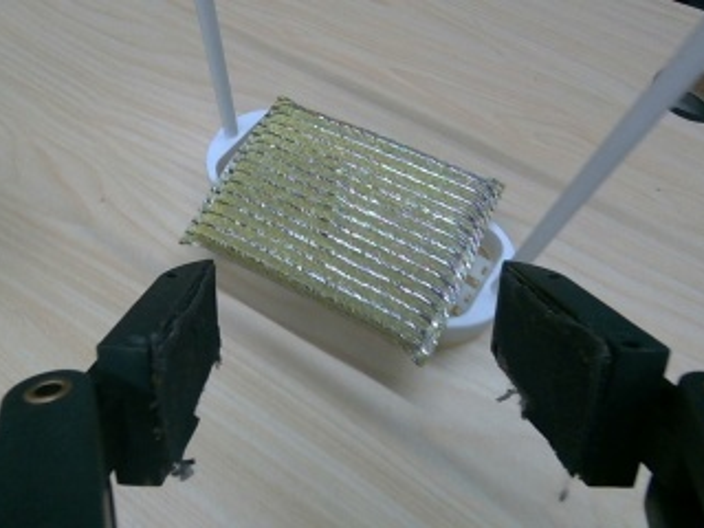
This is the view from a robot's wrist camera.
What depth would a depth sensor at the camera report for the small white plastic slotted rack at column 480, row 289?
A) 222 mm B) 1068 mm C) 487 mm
A)

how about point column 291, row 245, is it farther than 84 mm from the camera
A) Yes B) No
A)

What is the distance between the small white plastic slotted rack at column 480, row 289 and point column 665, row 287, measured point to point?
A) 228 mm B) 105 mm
B)

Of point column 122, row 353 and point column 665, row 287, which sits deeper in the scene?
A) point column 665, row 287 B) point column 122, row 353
A)

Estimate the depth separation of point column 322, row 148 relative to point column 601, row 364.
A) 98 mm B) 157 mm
B)

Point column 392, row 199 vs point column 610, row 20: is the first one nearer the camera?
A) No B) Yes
B)

